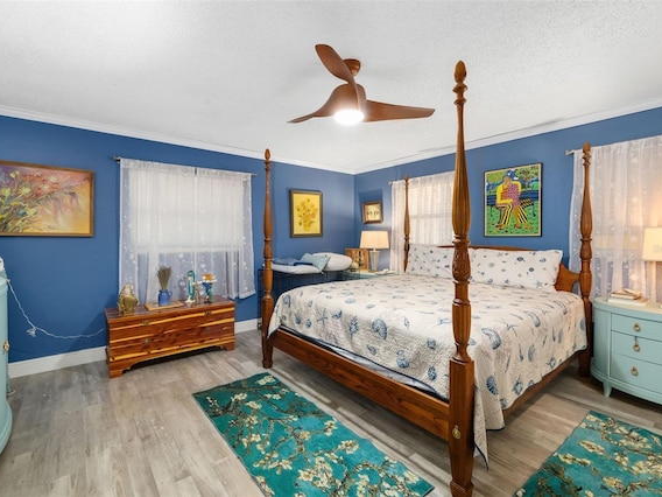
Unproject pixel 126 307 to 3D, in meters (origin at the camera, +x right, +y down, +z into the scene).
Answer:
(-1.95, 0.56, 3.00)

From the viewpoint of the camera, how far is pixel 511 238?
3.75 m

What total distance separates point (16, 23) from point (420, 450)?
10.7ft

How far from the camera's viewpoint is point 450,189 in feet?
14.0

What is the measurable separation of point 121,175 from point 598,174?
15.5 ft

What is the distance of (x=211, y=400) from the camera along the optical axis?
2467mm

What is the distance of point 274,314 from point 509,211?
288 centimetres

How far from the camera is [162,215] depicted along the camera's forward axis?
11.7ft

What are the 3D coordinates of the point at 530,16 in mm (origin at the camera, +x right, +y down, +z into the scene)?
(1044, -1213, 1715)

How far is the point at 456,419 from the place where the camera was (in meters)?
1.60

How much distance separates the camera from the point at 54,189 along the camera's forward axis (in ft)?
9.75

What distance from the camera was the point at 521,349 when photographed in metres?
1.98

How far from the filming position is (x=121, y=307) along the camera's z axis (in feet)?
9.80

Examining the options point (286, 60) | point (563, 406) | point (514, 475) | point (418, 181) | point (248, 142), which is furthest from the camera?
point (418, 181)

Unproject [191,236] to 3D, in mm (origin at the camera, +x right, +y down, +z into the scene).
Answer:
(-1666, -147, 3770)

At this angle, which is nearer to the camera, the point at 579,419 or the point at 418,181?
the point at 579,419

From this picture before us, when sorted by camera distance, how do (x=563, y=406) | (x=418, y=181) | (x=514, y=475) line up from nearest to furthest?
(x=514, y=475) < (x=563, y=406) < (x=418, y=181)

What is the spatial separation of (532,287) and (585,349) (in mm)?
642

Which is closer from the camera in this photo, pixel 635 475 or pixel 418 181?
pixel 635 475

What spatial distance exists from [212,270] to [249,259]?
1.66 feet

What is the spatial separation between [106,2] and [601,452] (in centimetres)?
360

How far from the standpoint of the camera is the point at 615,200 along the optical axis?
9.89 ft
